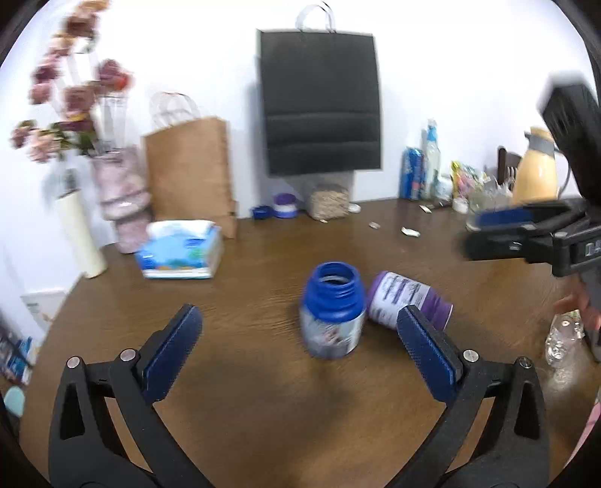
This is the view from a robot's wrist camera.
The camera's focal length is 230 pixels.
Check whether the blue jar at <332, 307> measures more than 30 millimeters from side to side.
Yes.

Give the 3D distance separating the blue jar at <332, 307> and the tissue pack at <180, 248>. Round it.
27 centimeters.

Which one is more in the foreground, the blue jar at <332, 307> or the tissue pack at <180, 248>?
The blue jar.

